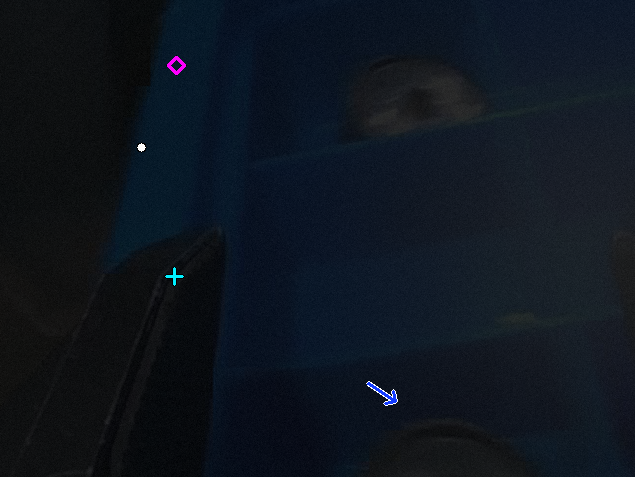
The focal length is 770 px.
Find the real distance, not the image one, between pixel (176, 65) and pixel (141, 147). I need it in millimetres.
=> That's roughly 25 mm.
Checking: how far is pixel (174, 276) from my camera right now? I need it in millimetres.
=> About 84 mm.
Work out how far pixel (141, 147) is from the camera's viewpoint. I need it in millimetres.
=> Depth: 149 mm.
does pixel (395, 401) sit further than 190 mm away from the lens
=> Nope.
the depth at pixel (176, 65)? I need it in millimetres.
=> Around 164 mm.
